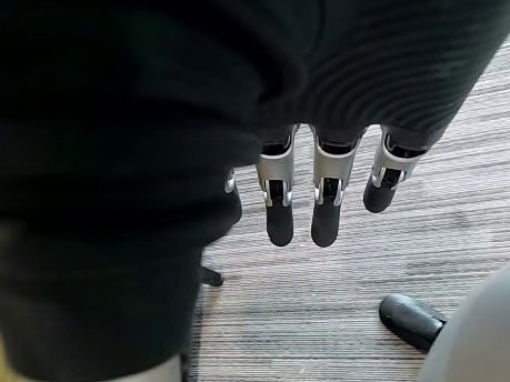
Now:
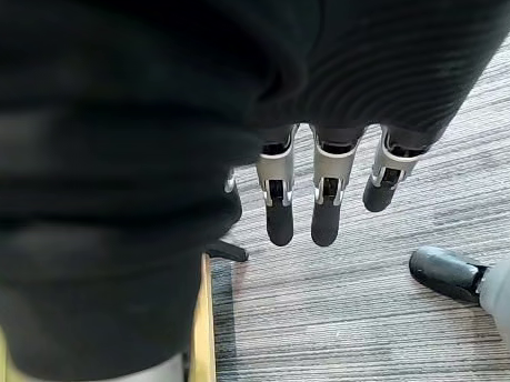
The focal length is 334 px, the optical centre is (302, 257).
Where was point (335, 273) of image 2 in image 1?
[306, 309]
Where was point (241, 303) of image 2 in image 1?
[210, 328]
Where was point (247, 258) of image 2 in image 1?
[221, 282]
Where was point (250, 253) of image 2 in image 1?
[225, 278]
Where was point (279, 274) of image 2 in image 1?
[252, 303]
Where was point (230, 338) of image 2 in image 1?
[194, 362]
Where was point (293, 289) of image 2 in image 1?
[264, 320]
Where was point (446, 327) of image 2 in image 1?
[407, 375]
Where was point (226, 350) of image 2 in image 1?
[188, 374]
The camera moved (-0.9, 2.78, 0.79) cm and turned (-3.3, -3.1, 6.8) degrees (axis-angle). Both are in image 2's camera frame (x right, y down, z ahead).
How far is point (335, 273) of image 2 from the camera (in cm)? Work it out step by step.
Same point in image 1: (306, 309)
Lens distortion: small
With the camera's turn undone = (306, 309) rotated by (3.3, 3.1, -6.8) degrees = (329, 288)
Parallax in y = 288 - 273 = 15 px
Pixels from centre = 288 - 257 = 31 px
Depth = (focal length · move down - pixels from centre · move ahead) / parallax = (334 · 2.78 - 31 · 0.79) / 15 = (928.52 - 24.49) / 15 = 904.03 / 15 = 60.3 cm
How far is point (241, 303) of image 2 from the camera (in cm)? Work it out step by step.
Same point in image 1: (210, 328)
Lens distortion: small
With the camera's turn undone = (210, 328) rotated by (3.3, 3.1, -6.8) degrees = (238, 316)
Parallax in y = 316 - 303 = 13 px
Pixels from centre = 316 - 257 = 59 px
Depth = (focal length · move down - pixels from centre · move ahead) / parallax = (334 · 2.78 - 59 · 0.79) / 13 = (928.52 - 46.61) / 13 = 881.91 / 13 = 67.8 cm
